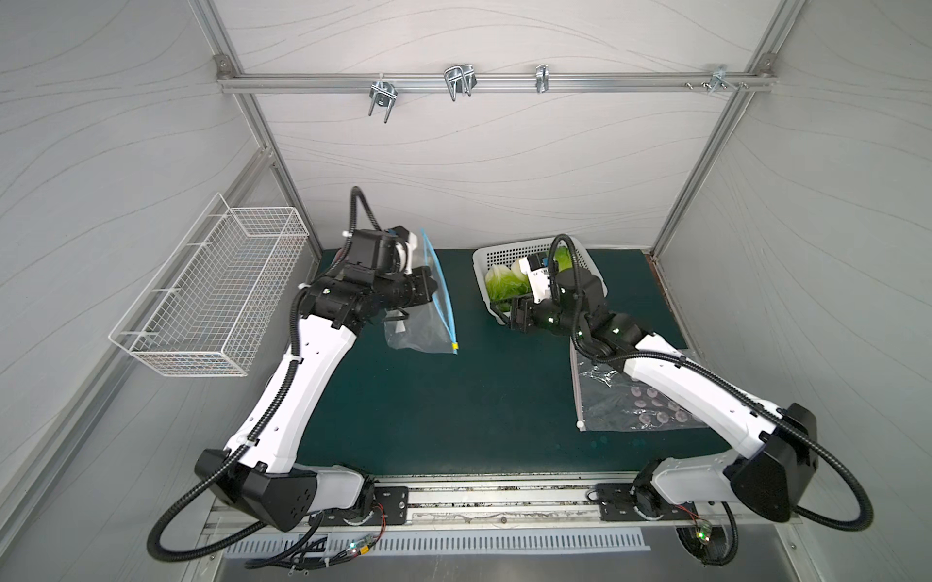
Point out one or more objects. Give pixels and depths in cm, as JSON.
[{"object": "aluminium base rail", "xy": [470, 498], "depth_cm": 76.5}]
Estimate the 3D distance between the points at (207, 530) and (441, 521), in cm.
48.1
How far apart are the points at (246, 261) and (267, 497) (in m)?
0.564
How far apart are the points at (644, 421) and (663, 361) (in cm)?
44.5
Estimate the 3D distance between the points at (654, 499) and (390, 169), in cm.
100.1
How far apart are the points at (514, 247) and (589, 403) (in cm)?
49.9
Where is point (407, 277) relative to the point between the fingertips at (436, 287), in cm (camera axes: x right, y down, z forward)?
-4.0, -1.8, -9.9
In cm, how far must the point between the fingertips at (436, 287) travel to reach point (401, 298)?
13.6
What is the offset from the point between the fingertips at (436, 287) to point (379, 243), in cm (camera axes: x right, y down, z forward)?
-6.2, -6.7, -19.5
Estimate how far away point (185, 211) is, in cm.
69.8
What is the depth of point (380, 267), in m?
0.537
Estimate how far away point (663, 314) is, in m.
1.093
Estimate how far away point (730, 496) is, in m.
0.498
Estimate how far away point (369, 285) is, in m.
0.519
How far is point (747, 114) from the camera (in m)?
0.868
